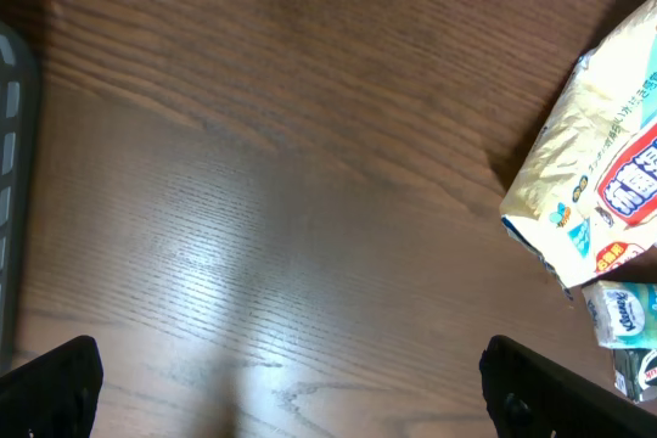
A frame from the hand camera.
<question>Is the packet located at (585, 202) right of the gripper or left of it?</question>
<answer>right</answer>
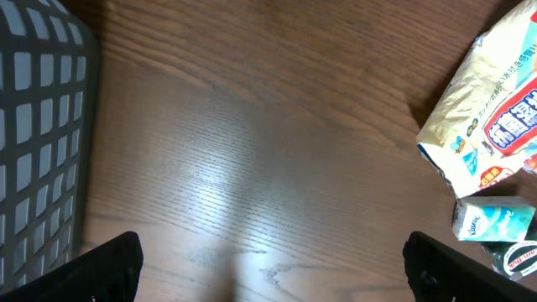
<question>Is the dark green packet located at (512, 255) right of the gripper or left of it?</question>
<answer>right</answer>
